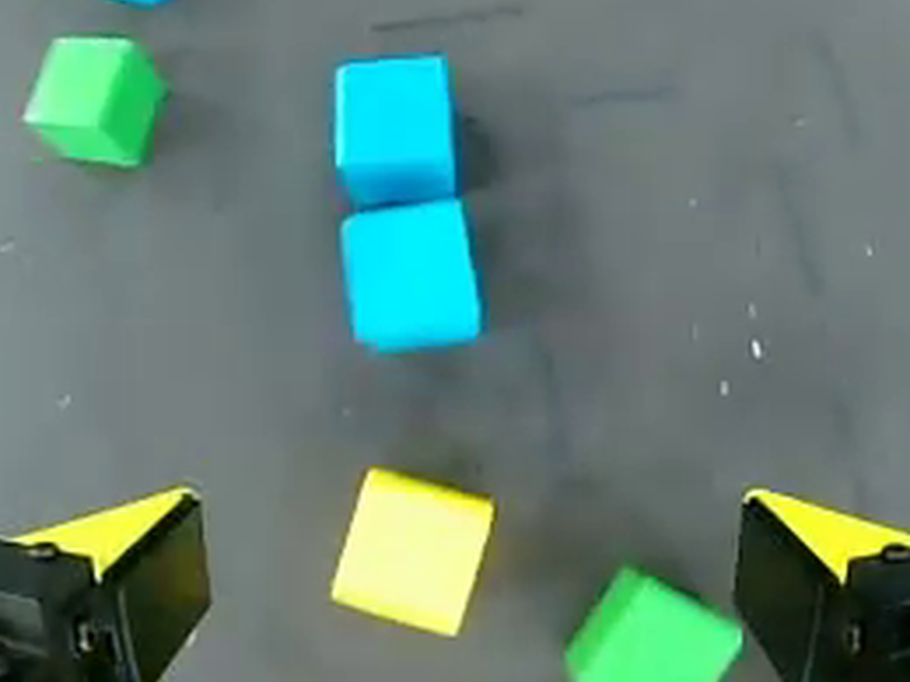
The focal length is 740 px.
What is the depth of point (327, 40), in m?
0.230
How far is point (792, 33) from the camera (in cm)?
23.3
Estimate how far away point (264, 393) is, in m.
0.196
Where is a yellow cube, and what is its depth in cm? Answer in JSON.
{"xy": [411, 564], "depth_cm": 15.4}
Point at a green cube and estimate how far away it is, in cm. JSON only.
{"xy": [652, 652], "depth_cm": 14.8}
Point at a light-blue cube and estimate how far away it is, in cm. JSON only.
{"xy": [411, 271], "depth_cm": 17.6}
